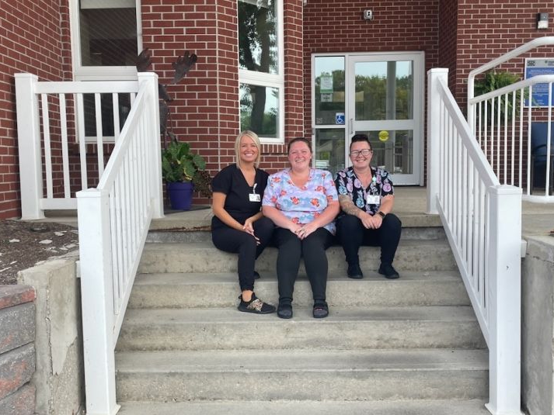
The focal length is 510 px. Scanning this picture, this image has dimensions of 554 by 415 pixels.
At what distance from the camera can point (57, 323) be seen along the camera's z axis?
2201 millimetres

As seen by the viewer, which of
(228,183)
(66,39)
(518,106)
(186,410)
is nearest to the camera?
(186,410)

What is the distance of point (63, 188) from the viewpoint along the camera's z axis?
4.71m

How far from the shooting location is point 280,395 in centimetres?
242

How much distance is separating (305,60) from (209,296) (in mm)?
5006

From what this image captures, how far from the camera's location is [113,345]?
241 cm

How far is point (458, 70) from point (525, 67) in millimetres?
825

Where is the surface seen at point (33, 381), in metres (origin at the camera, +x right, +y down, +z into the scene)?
(-1.02, 0.73, 2.14)

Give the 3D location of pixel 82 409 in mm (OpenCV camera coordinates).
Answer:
(-906, 943, 2390)

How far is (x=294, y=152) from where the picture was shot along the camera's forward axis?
3.09 meters

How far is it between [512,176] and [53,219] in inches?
129

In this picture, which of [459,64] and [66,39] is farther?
[459,64]

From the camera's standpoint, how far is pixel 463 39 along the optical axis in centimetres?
629

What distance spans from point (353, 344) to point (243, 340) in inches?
22.5

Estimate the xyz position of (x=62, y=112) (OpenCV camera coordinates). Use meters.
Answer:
(-1.58, -0.70, 3.77)

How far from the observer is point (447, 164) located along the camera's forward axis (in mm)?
3183

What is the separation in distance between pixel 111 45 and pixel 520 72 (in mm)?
4805

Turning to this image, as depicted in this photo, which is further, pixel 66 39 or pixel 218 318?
pixel 66 39

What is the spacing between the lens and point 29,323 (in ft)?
6.88

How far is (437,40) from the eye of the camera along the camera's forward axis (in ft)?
23.1

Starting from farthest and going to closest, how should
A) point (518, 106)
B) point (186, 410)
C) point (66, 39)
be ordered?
point (518, 106), point (66, 39), point (186, 410)

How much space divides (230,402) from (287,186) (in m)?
1.28

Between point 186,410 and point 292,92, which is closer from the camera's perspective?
point 186,410
